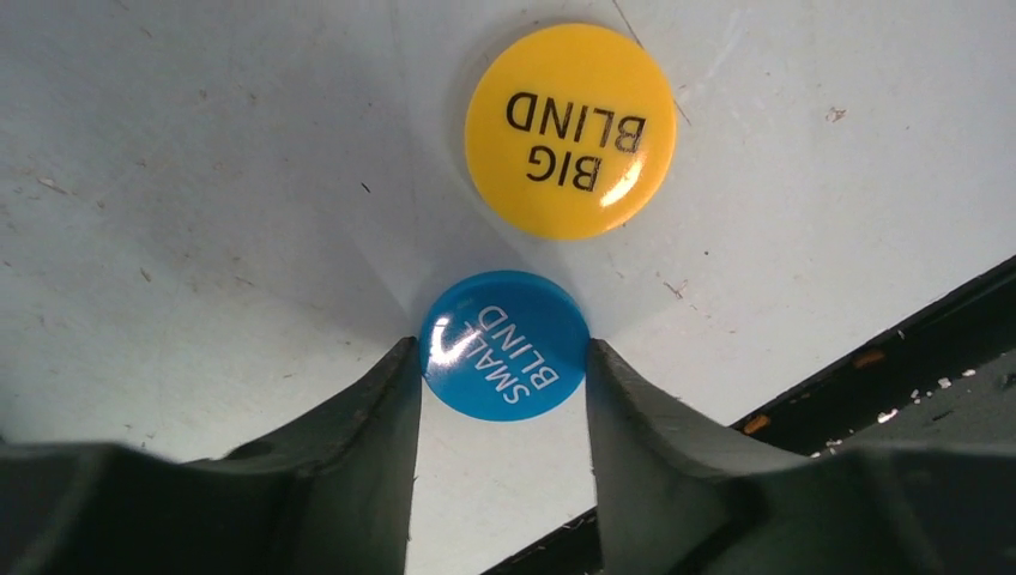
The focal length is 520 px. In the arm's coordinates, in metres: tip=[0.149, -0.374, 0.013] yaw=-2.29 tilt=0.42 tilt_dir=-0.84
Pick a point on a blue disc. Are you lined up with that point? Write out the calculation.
Blue disc: at (506, 332)
Where the gripper would land: (505, 350)
Offset right in the picture ≈ 0.000 m
Offset up in the picture ≈ 0.007 m
Picture right, in the arm's axes = (cos(yaw), sin(yaw)) = (cos(-2.29), sin(-2.29)) = (-0.659, -0.752)
Picture up, in the arm's axes = (-sin(yaw), cos(yaw)) = (0.752, -0.659)
Move = offset right · picture right + offset up · picture up = 0.000 · (-0.659, -0.752) + 0.007 · (0.752, -0.659) = (0.005, -0.005) m
Target = tip + move = (0.149, -0.374) + (0.005, -0.005) = (0.154, -0.379) m
Distance to move = √(0.005² + (-0.005)²) = 0.007 m
Lined up (within 0.02 m)? 0.007 < 0.02, so yes
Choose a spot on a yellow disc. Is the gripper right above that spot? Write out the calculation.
Yellow disc: at (569, 119)
Where the gripper would land: (505, 350)
Offset right in the picture ≈ 0.016 m
Offset up in the picture ≈ 0.064 m
Picture right, in the arm's axes = (cos(yaw), sin(yaw)) = (cos(-2.29), sin(-2.29)) = (-0.659, -0.752)
Picture up, in the arm's axes = (-sin(yaw), cos(yaw)) = (0.752, -0.659)
Move = offset right · picture right + offset up · picture up = 0.016 · (-0.659, -0.752) + 0.064 · (0.752, -0.659) = (0.038, -0.054) m
Target = tip + move = (0.149, -0.374) + (0.038, -0.054) = (0.187, -0.428) m
Distance to move = √(0.038² + (-0.054)²) = 0.066 m
Lined up (within 0.02 m)? 0.066 ≥ 0.02, so no
